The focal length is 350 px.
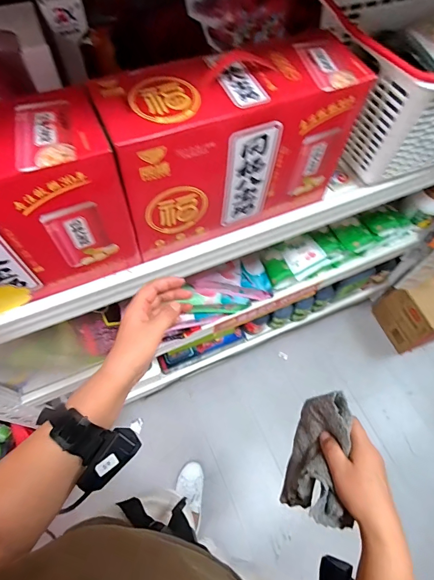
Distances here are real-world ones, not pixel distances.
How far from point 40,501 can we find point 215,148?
0.438 m

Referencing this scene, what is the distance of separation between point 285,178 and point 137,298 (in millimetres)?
308

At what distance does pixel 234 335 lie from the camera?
1.232 metres

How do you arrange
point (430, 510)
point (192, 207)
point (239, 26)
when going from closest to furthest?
point (192, 207) → point (239, 26) → point (430, 510)

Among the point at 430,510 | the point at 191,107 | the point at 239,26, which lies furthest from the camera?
the point at 430,510

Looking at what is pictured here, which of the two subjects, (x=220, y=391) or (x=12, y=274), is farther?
(x=220, y=391)

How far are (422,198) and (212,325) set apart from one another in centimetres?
68.7

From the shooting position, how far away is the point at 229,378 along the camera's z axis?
1.340 m

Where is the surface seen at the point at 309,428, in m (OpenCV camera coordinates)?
(0.123, 0.184, 0.459)

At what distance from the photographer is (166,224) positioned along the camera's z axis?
52.3 centimetres

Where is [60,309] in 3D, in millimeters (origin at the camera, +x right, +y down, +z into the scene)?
(-261, 33, 575)

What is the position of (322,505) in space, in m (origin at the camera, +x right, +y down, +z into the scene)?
(0.121, 0.247, 0.398)

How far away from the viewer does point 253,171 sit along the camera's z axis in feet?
1.650

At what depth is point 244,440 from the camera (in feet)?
4.171

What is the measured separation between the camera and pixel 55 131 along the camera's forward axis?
386 millimetres

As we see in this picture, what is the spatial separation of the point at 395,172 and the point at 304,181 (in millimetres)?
196

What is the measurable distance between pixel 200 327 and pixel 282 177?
1.593 feet

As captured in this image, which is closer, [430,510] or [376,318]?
[430,510]

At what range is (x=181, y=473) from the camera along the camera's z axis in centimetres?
119.6

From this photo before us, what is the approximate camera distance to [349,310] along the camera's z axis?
1.452m

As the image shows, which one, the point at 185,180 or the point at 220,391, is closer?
the point at 185,180

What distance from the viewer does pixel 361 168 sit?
25.75 inches

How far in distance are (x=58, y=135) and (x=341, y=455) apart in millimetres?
486
